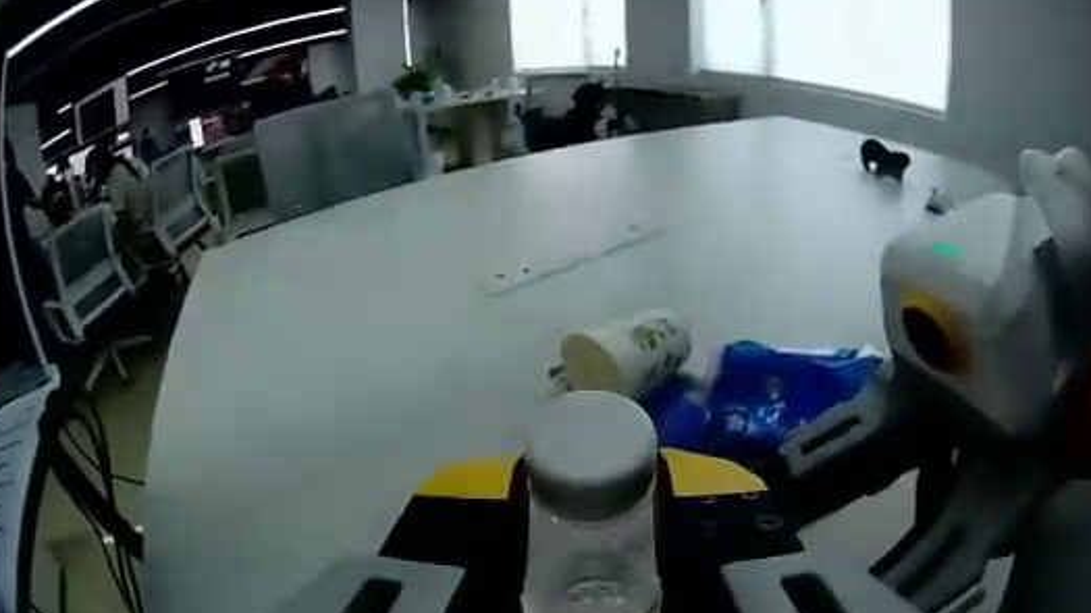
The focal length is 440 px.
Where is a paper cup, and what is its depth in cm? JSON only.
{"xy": [628, 356], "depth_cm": 29.3}
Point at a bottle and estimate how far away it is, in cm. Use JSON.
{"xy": [591, 456], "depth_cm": 10.1}
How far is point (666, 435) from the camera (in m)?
0.291
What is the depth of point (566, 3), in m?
3.433
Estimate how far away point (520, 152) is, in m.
2.686
